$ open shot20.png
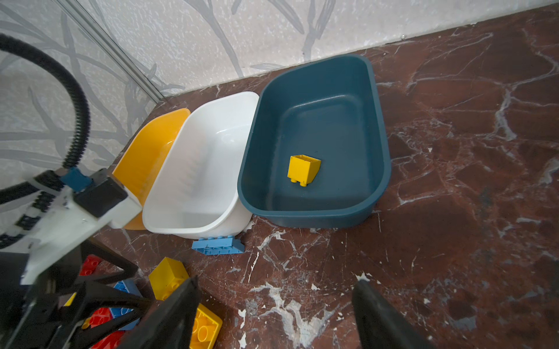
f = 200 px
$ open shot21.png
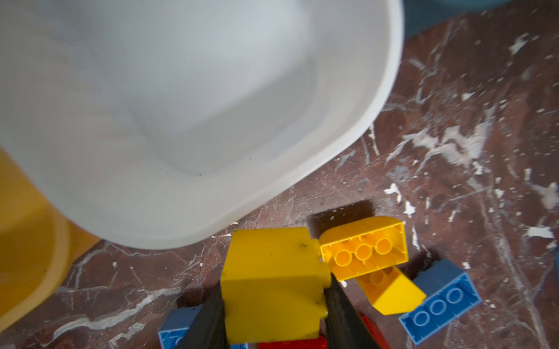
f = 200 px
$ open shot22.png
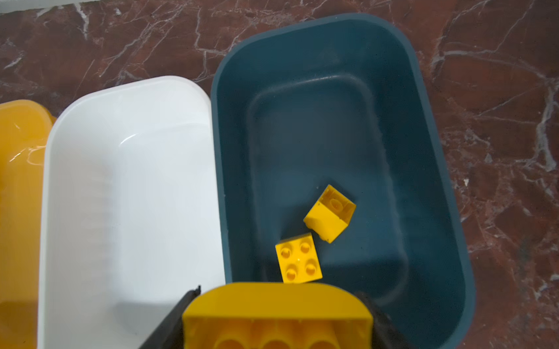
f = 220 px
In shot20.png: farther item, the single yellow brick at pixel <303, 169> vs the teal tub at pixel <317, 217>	single yellow brick
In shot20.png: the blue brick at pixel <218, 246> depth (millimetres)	249
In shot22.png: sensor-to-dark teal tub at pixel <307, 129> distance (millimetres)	237
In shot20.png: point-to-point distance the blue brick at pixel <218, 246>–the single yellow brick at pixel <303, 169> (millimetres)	143
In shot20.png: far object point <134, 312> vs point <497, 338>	point <134, 312>
